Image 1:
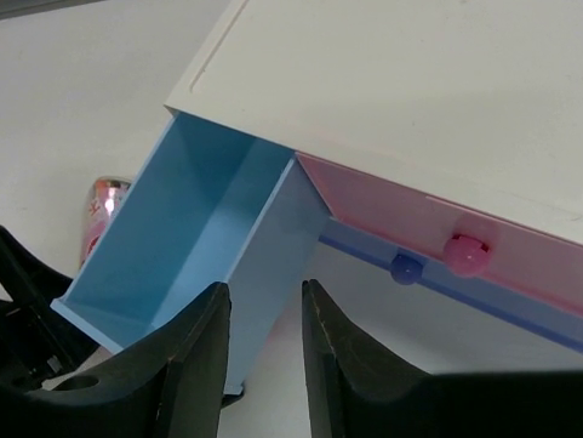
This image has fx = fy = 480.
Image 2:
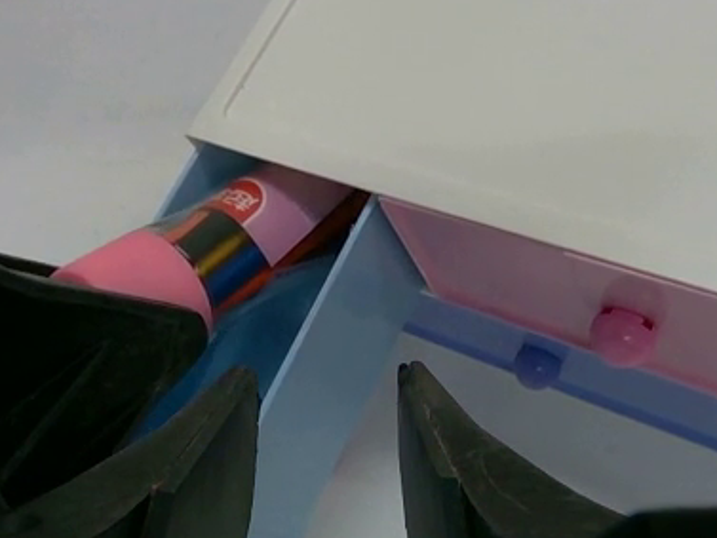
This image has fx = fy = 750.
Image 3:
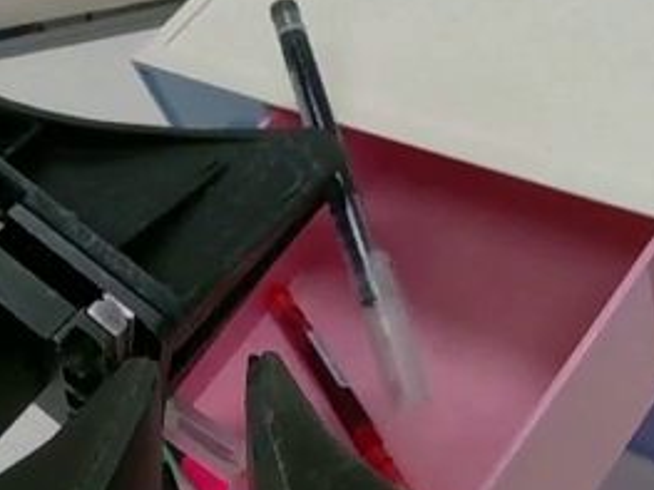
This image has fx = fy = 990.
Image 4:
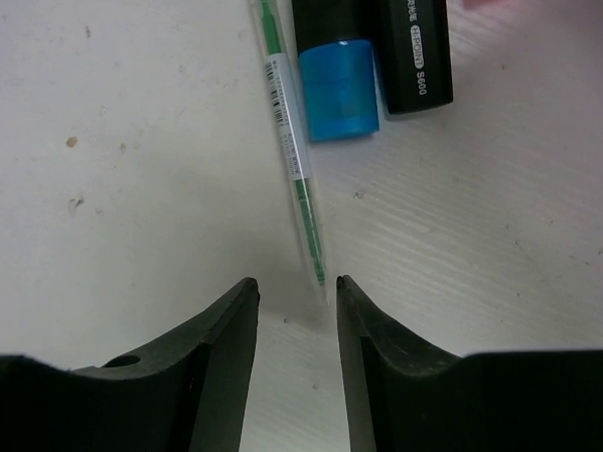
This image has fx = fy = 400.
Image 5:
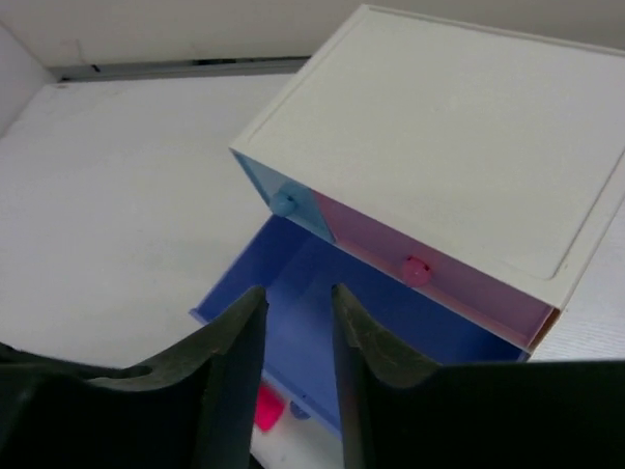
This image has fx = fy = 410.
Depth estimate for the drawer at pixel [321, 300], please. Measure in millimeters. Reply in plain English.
Looking through the camera, the drawer at pixel [321, 300] is about 390 mm away.

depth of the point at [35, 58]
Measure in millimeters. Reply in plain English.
The estimated depth of the point at [35, 58] from the camera is 755 mm.

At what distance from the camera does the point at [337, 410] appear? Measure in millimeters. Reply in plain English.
The estimated depth of the point at [337, 410] from the camera is 335 mm.

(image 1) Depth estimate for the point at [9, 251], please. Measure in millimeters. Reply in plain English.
The distance between the lens and the point at [9, 251] is 263 mm.

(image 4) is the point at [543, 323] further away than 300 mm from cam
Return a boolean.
False

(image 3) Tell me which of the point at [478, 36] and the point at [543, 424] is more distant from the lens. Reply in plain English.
Of the pair the point at [478, 36] and the point at [543, 424], the one farther out is the point at [478, 36].

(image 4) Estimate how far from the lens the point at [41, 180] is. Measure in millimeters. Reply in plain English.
From where the picture was taken, the point at [41, 180] is about 183 mm away.

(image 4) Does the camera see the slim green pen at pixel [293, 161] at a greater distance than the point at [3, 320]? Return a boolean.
False

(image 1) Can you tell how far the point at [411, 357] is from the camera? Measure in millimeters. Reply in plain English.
The depth of the point at [411, 357] is 303 mm.

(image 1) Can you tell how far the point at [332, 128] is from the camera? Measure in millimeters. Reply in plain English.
The range from the camera to the point at [332, 128] is 199 mm.

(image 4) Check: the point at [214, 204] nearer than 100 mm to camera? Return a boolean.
False

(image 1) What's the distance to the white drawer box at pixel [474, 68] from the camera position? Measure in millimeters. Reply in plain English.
The z-distance from the camera to the white drawer box at pixel [474, 68] is 189 mm.

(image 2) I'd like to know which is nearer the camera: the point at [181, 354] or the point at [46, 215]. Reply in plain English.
Of the point at [181, 354] and the point at [46, 215], the lower depth value goes to the point at [181, 354].

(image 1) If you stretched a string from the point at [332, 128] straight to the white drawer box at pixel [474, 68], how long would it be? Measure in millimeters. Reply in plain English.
Between the point at [332, 128] and the white drawer box at pixel [474, 68], the distance is 60 mm.

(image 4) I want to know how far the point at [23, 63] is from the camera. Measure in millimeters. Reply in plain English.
The range from the camera to the point at [23, 63] is 176 mm.

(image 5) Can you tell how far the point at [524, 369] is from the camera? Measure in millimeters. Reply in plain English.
The point at [524, 369] appears at a camera distance of 33 mm.

